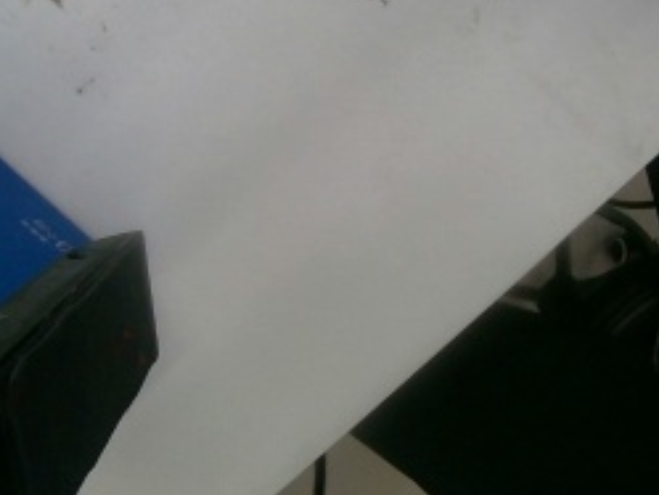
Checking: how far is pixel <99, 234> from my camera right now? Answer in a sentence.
Pixel <99, 234> sits 32.9 cm from the camera.
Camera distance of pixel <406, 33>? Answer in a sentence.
Looking through the camera, pixel <406, 33> is about 30.5 cm away.
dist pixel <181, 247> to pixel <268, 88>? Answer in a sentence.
As the crow flies, pixel <181, 247> to pixel <268, 88> is 10.2 cm.
